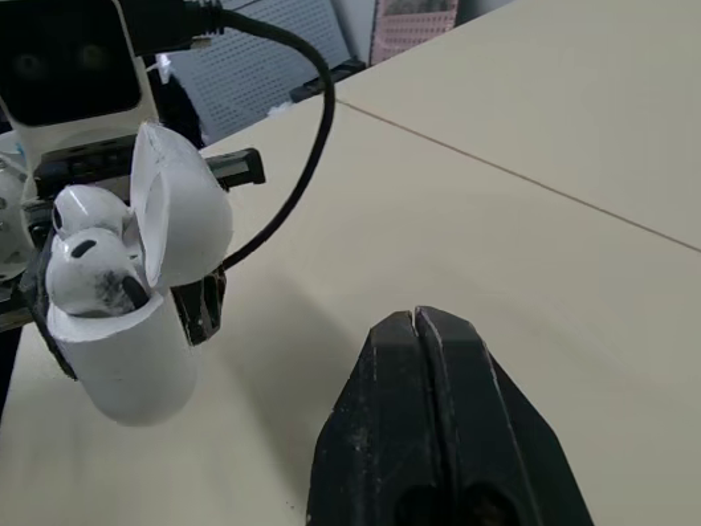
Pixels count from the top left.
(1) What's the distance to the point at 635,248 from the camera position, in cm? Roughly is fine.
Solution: 27 cm
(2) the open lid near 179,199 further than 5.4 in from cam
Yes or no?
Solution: No
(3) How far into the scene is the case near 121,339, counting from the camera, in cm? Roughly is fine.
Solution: 10 cm
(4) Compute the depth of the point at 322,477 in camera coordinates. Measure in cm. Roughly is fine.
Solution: 6 cm
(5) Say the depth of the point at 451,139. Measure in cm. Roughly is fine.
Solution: 46 cm
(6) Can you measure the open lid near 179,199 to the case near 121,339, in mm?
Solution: 28 mm
